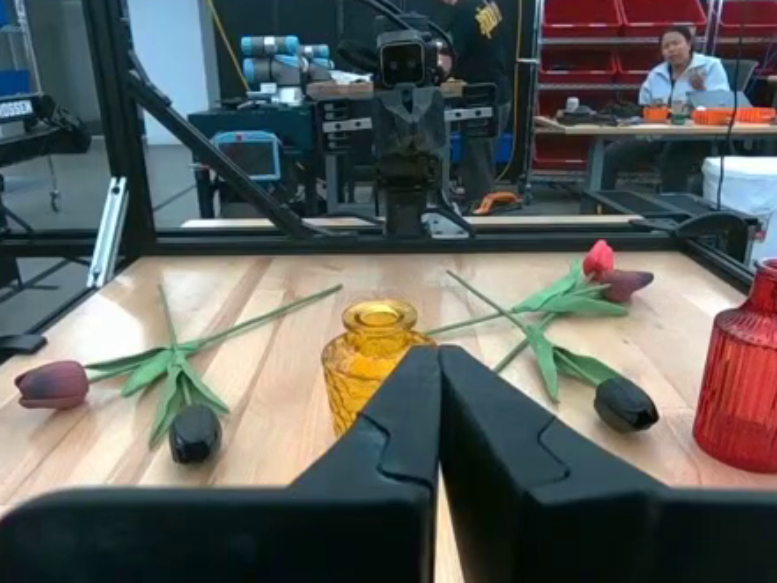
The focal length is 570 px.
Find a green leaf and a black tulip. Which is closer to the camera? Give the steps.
Green leaf: pixel (154, 368), depth ≈ 46.0 cm
Black tulip: pixel (622, 405), depth ≈ 37.5 cm
Depths: 37.5 < 46.0
Closer to the camera: black tulip
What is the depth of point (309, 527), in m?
0.035
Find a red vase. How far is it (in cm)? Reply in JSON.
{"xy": [767, 351], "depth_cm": 32.6}
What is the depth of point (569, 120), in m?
3.181
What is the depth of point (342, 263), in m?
0.725
